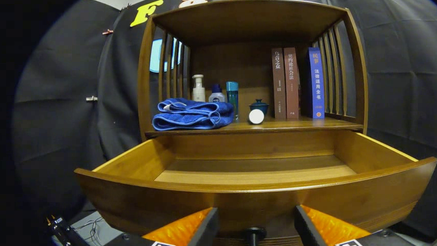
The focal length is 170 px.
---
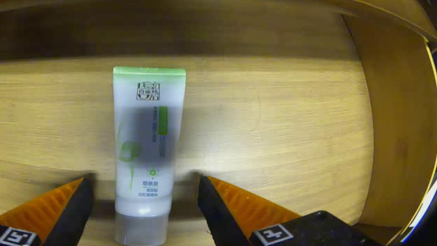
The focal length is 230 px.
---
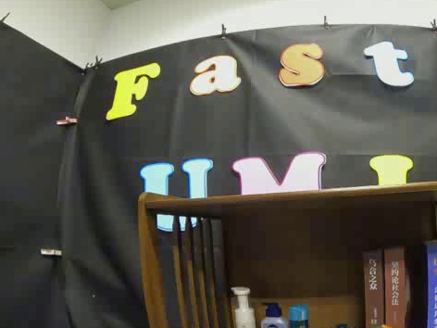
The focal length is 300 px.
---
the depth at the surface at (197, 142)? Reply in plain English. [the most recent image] From the lens, the surface at (197, 142) is about 1.209 m away.
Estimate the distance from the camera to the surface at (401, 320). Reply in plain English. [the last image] The image puts the surface at (401, 320) at a depth of 0.405 m.
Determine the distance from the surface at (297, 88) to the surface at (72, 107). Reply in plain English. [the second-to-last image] The segment joining the surface at (297, 88) and the surface at (72, 107) has a length of 0.196 m.
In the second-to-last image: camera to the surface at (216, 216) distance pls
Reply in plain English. The camera sees the surface at (216, 216) at a depth of 0.120 m.
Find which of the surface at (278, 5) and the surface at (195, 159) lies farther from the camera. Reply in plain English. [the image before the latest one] Checking the surface at (278, 5) against the surface at (195, 159), the farther from the camera turns out to be the surface at (278, 5).
